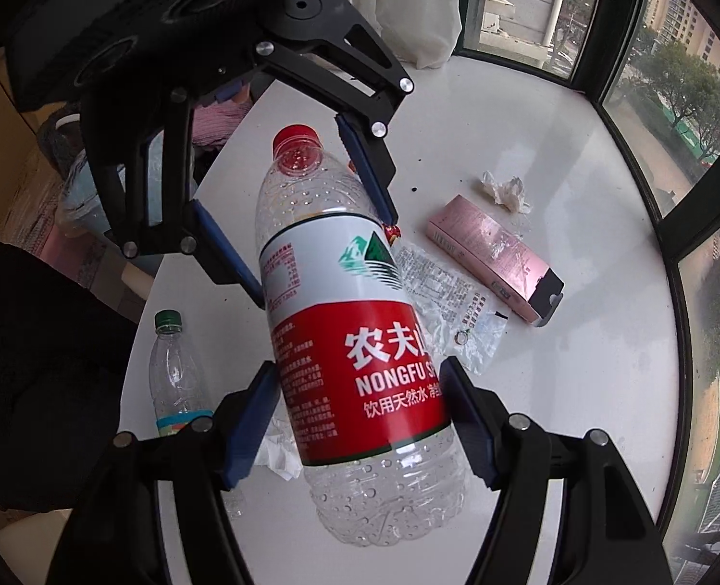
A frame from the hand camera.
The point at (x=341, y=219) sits 4.4 inches from the camera.
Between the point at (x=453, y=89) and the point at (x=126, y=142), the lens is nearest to the point at (x=126, y=142).
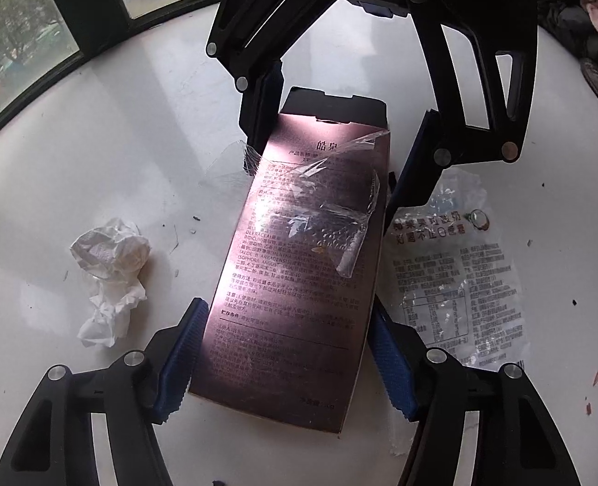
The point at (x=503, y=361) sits 4.3 inches from the camera.
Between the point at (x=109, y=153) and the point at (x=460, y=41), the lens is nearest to the point at (x=109, y=153).
